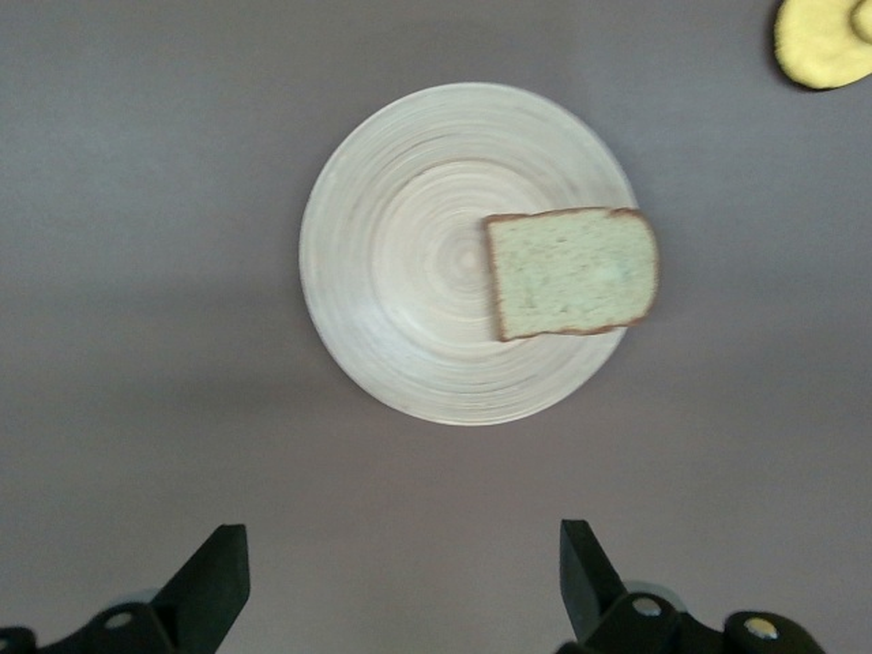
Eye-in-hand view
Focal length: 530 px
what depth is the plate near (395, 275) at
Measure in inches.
19.6 inches.

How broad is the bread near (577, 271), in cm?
14.0 centimetres.

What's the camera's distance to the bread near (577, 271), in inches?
18.2 inches.

